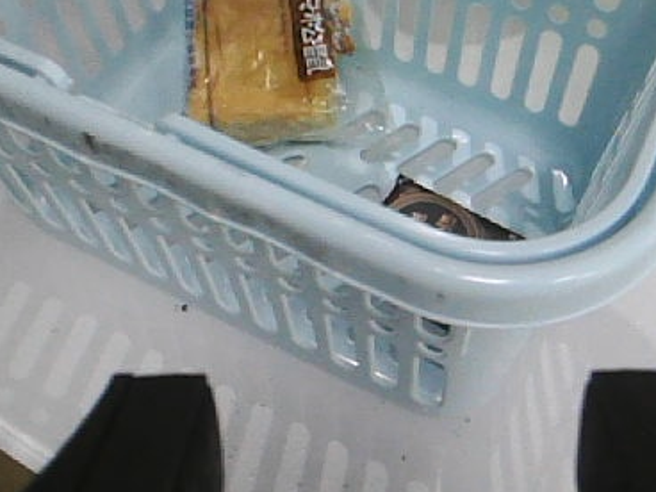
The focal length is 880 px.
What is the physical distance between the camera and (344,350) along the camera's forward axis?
1.280 ft

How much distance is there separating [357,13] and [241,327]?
0.17m

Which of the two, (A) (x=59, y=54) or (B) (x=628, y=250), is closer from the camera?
(B) (x=628, y=250)

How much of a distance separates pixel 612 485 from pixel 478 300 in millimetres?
123

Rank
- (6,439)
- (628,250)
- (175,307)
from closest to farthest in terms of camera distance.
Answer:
1. (628,250)
2. (6,439)
3. (175,307)

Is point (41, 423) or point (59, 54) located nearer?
point (41, 423)

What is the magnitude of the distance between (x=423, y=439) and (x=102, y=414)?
303 millimetres

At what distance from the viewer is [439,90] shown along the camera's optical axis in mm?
469

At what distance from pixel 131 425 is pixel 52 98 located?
0.17 m

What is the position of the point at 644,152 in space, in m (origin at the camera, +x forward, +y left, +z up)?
(0.239, -0.088, 0.026)

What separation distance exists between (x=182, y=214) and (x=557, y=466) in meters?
0.20

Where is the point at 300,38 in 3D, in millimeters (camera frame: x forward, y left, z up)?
(421, 13, 100)

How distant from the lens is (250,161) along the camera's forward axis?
0.793 feet

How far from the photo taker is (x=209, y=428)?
0.354ft

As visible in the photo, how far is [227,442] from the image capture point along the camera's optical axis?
0.39 metres

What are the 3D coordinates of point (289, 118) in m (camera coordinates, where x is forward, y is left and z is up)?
(0.425, 0.019, 0.062)

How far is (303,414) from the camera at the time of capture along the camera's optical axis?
398 mm

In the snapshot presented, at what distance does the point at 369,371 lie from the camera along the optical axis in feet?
1.23

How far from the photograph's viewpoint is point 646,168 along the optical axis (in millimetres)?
236

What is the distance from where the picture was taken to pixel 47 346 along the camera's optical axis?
420 mm

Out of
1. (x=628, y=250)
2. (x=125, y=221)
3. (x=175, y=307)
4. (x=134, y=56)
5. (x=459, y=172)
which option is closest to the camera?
(x=628, y=250)

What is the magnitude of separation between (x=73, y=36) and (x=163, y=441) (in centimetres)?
38.9

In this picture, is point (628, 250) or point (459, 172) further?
point (459, 172)
